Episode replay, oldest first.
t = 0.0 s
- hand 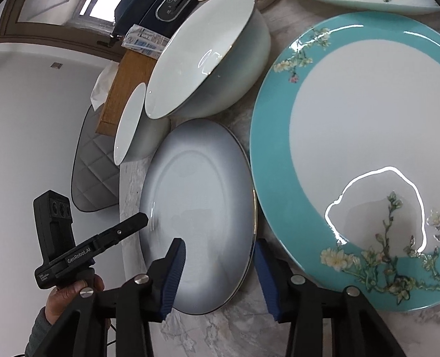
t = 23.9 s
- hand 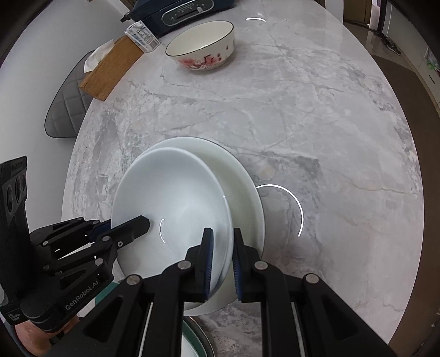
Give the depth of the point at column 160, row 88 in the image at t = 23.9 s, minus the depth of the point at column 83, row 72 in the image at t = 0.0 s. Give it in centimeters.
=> -72.3 cm
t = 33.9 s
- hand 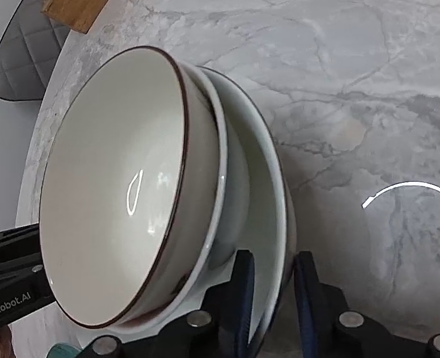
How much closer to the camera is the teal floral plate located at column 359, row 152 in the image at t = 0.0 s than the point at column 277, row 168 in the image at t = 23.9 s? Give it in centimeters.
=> 7.5 cm
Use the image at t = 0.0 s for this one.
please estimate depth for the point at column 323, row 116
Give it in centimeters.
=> 10.7 cm
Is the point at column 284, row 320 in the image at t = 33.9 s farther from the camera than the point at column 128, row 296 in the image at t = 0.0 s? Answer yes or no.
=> yes
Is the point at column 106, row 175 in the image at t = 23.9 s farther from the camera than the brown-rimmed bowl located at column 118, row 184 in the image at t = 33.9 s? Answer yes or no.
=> yes
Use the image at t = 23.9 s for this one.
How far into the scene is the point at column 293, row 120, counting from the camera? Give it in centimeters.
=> 16.5 cm
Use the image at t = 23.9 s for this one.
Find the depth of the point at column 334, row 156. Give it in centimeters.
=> 14.4 cm
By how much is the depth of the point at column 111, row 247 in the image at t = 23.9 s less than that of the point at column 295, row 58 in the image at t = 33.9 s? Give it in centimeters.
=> 5.8 cm
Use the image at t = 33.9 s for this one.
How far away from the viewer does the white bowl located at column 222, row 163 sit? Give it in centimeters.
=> 9.9 cm
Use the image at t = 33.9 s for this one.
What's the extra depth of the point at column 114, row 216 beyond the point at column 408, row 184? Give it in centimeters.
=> 5.1 cm
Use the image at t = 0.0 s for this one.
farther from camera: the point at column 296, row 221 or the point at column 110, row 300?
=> the point at column 296, row 221
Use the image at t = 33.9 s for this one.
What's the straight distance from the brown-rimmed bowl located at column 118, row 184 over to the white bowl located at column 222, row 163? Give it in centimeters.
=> 8.9 cm
